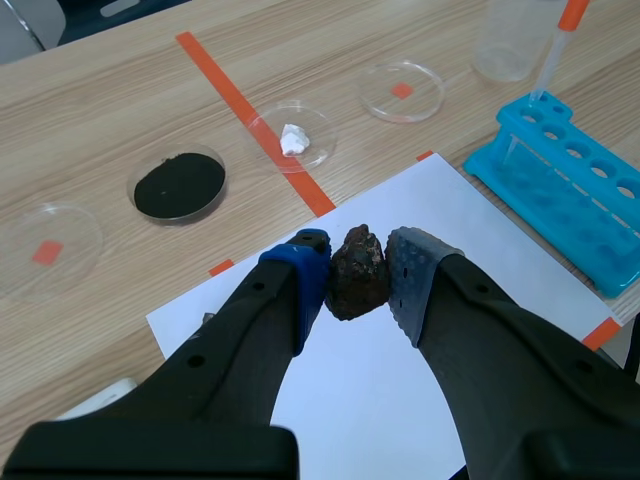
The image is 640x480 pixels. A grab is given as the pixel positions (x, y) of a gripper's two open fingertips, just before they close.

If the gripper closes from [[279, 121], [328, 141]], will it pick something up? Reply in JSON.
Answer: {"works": false, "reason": "slips"}

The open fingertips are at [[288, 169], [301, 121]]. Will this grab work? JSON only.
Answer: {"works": true}

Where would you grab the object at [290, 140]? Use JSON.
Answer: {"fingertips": [[270, 146], [320, 142]]}

